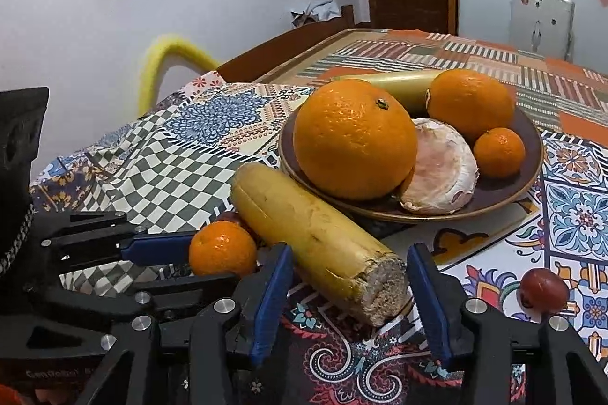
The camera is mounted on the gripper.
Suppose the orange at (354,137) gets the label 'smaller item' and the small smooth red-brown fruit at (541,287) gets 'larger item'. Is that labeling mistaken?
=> yes
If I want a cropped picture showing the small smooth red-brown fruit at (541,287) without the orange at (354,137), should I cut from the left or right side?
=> left
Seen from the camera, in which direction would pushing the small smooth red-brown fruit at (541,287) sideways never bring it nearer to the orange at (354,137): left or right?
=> right
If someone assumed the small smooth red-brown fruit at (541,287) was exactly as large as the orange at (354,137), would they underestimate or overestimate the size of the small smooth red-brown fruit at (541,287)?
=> overestimate
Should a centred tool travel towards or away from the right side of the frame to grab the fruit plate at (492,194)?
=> towards
